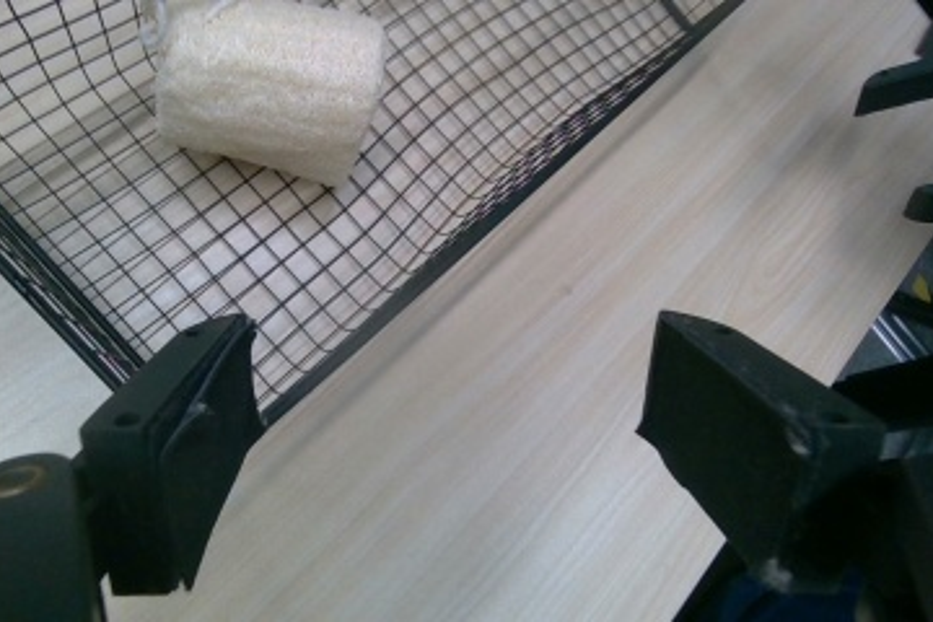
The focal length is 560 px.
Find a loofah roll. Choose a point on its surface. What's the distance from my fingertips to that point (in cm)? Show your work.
Where the fingertips would meet: pixel (444, 348), depth ≈ 11.4 cm
Loofah roll: pixel (276, 89), depth ≈ 19.9 cm
Ahead = object depth - fingertip depth = 19.9 - 11.4 = 8.5 cm
Right of the fingertips ≈ -5.3 cm
Down from the fingertips ≈ -8.6 cm
Straight-line distance = sqrt(ahead^2 + right^2 + down^2) = sqrt(8.5^2 + (-5.3)^2 + (-8.6)^2) = 13.2 cm
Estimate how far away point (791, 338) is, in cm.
32.3
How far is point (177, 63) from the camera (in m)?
0.190
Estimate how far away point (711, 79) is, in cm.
34.0
